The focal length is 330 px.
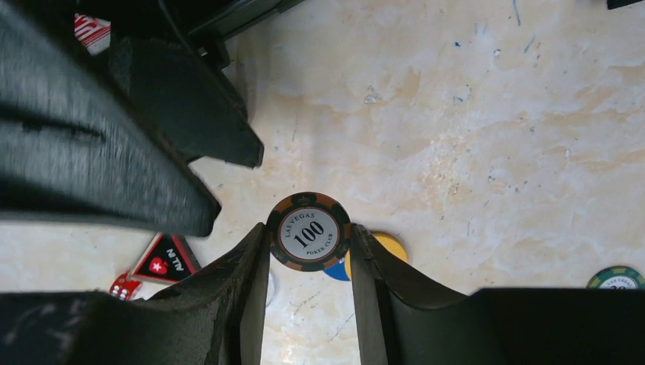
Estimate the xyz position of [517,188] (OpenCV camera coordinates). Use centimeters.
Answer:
(13.8, 0.3, 23.1)

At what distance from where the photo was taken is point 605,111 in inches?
8.34

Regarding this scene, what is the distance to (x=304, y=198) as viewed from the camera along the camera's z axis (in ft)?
0.467

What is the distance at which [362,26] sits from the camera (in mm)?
209

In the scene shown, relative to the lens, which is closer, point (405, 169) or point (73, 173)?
point (73, 173)

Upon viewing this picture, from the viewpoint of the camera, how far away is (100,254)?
276 mm

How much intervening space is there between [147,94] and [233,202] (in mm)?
115

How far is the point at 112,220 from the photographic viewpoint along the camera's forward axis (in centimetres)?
8.7

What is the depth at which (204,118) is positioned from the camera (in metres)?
0.157

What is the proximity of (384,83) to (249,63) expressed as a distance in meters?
0.092

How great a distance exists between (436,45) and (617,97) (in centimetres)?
12.2

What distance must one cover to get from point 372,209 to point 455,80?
10.5cm

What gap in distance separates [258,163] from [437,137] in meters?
0.128

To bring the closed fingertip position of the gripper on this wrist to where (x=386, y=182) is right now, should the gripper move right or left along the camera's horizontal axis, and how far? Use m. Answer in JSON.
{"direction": "right", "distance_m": 0.050}

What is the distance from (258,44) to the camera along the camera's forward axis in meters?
0.218

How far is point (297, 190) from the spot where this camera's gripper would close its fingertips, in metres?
0.099

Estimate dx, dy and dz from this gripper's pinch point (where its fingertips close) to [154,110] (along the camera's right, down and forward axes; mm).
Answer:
(-76, -56, 6)

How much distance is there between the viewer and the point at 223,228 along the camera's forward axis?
0.260 m

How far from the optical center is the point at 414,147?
229 mm

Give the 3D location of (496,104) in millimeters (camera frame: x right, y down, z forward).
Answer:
(115, -53, 216)

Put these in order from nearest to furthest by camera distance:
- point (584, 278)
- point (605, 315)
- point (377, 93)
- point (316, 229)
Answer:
point (605, 315) < point (316, 229) < point (377, 93) < point (584, 278)

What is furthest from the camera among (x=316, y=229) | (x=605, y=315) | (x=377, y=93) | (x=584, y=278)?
(x=584, y=278)

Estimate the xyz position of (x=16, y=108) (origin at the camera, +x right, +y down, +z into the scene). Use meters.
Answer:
(-0.072, -0.018, 0.076)

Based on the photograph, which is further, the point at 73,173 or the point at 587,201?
the point at 587,201

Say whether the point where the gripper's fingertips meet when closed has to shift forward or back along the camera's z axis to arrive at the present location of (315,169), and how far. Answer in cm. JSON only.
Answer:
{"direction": "forward", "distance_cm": 9.0}

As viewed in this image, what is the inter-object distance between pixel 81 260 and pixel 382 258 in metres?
0.291

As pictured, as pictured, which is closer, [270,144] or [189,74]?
[189,74]
